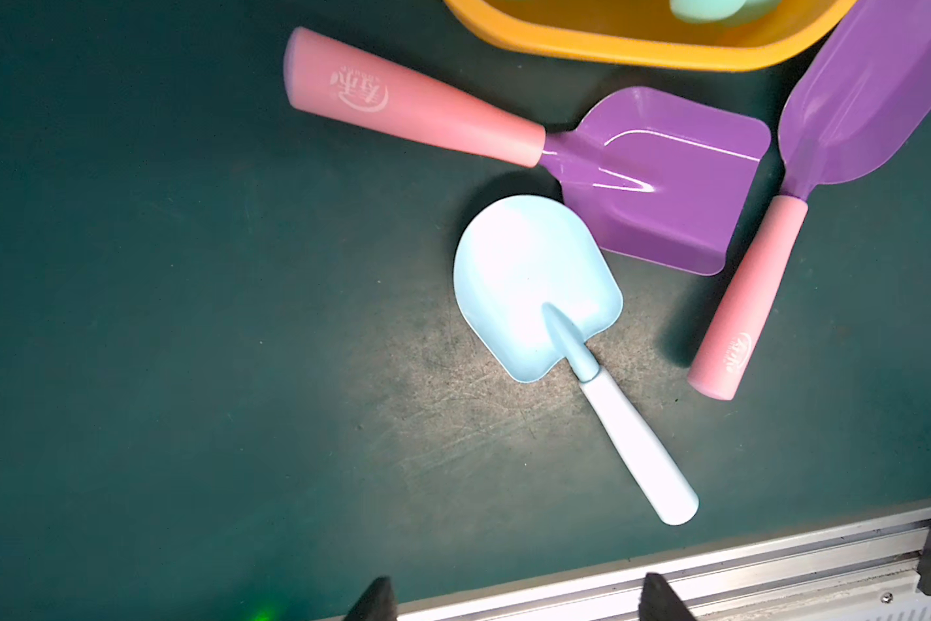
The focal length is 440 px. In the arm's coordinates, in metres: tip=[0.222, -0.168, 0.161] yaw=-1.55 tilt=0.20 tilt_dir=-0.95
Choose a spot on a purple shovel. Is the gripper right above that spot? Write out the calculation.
Purple shovel: pixel (653, 179)
Going straight down, the gripper lands at: (475, 330)
Error right in the picture ≈ 0.088 m
Error up in the picture ≈ 0.066 m
Picture right, in the arm's axes = (cos(yaw), sin(yaw)) = (cos(-1.55), sin(-1.55)) = (0.021, -1.000)
Picture up, in the arm's axes = (-sin(yaw), cos(yaw)) = (1.000, 0.021)
Move = error right * picture right + error up * picture up = 0.088 * (0.021, -1.000) + 0.066 * (1.000, 0.021) = (0.068, -0.087) m
New position = tip + move = (0.222, -0.168) + (0.068, -0.087) = (0.290, -0.255) m
Distance to move = sqrt(0.068^2 + (-0.087)^2) = 0.110 m
Lined up (within 0.02 m)? 0.110 >= 0.02, so no
